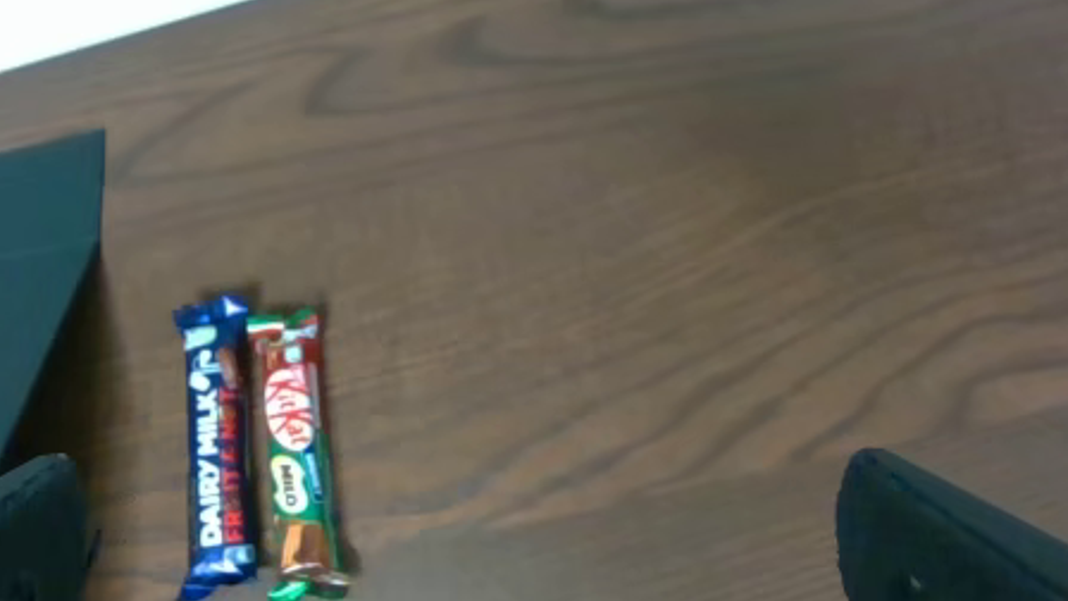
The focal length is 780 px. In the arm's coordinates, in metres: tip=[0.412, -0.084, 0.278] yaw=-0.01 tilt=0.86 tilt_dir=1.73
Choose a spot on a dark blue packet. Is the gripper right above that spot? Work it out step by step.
Dark blue packet: at (210, 320)
Where the gripper would land: (572, 558)
Offset right in the image ≈ -0.182 m
Offset up in the image ≈ 0.115 m
Image right, in the arm's axes = (cos(yaw), sin(yaw)) = (cos(-0.01), sin(-0.01)) = (1.000, -0.010)
Image up, in the arm's axes = (-sin(yaw), cos(yaw)) = (0.010, 1.000)
Move = offset right * image right + offset up * image up = -0.182 * (1.000, -0.010) + 0.115 * (0.010, 1.000) = (-0.181, 0.117) m
Target = tip + move = (0.412, -0.084) + (-0.181, 0.117) = (0.231, 0.033) m
Distance to move = sqrt((-0.181)^2 + 0.117^2) = 0.216 m
Lined up (within 0.02 m)? 0.216 >= 0.02, so no
